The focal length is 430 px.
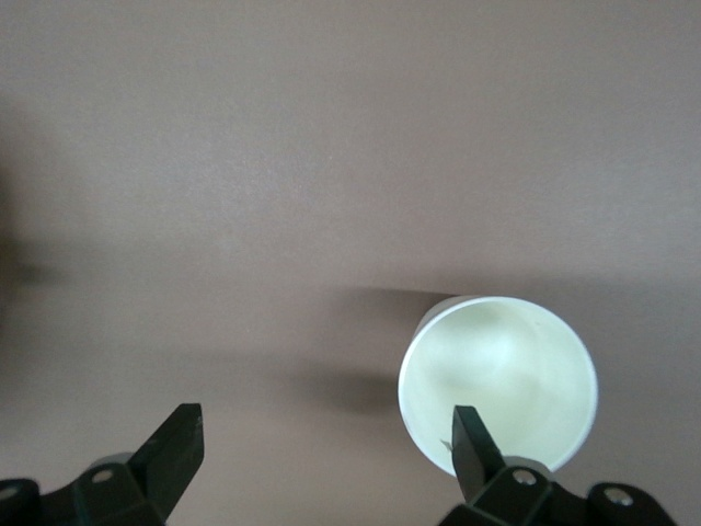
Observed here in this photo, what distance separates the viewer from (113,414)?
270mm

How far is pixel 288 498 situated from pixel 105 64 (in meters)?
0.290

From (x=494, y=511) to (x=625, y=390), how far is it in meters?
0.207

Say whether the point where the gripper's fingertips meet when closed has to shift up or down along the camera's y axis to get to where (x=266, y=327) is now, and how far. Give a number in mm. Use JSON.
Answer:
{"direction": "up", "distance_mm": 26}

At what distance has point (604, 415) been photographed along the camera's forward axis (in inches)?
9.85

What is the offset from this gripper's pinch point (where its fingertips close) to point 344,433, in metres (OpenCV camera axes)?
(0.004, 0.040, 0.097)

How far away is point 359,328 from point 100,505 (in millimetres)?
175

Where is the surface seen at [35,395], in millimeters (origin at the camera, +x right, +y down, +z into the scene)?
(-207, 83, 273)

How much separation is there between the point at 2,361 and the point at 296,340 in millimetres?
193

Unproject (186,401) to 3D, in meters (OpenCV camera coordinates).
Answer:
(-0.105, 0.084, 0.266)

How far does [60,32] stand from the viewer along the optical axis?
254mm

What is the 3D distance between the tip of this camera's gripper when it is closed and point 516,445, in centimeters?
8.7

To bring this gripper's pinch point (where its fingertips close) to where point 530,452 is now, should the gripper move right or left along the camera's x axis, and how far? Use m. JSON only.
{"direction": "right", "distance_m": 0.085}

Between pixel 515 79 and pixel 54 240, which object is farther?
pixel 54 240

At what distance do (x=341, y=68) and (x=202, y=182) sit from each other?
10.6 centimetres

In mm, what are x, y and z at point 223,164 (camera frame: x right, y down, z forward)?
(-78, -62, 254)

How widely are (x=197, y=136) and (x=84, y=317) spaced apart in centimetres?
13.5

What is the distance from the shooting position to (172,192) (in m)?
0.257

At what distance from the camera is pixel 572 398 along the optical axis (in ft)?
0.572

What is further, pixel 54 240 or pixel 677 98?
pixel 54 240

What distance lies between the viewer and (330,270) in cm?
25.4

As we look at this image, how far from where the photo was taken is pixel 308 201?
0.826 ft

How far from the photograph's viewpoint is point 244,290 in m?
0.259

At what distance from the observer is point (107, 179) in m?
0.259
